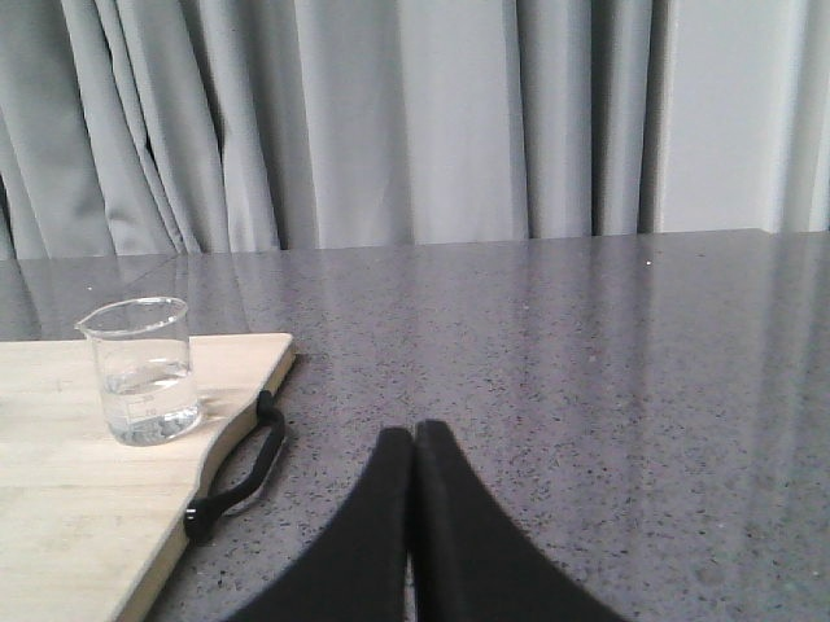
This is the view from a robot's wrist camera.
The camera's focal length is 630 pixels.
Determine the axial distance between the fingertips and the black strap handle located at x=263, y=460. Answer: 16 centimetres.
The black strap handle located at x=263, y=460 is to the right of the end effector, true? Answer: No.
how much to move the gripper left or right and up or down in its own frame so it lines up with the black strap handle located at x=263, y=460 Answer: 7 centimetres left, 11 centimetres down.
